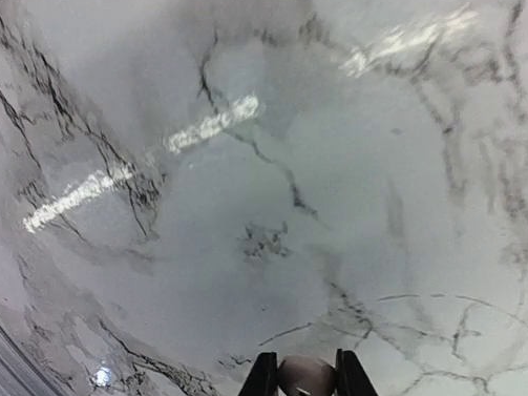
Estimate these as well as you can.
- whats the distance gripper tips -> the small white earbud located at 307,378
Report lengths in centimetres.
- 1.1 cm
